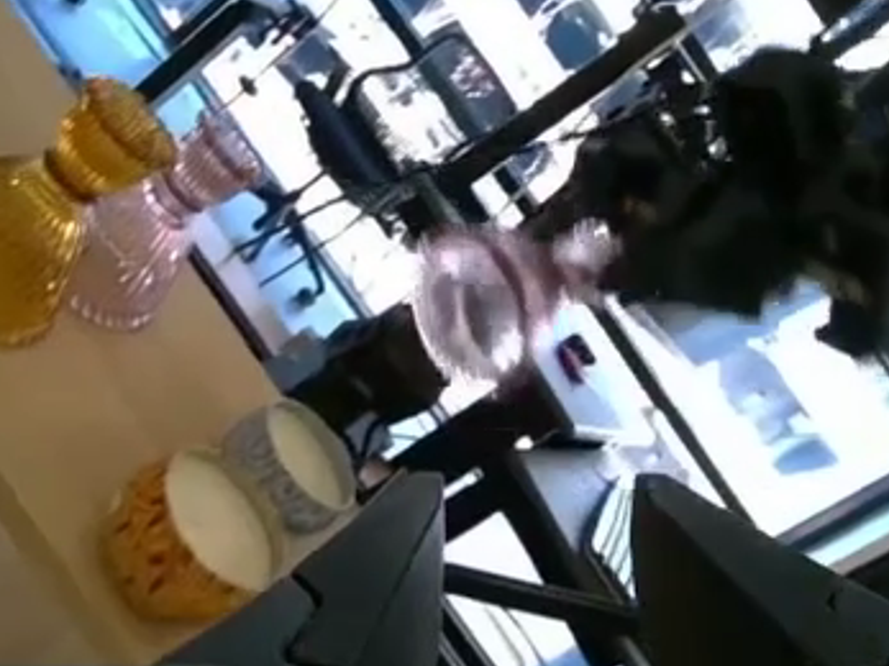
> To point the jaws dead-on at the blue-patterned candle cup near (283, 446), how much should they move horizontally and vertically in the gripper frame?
In the end effector's frame, pointing the fingers straight at the blue-patterned candle cup near (283, 446) calls for a shift of 87 millimetres to the left and 101 millimetres down.
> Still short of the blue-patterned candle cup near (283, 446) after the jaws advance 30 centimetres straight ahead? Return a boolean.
False
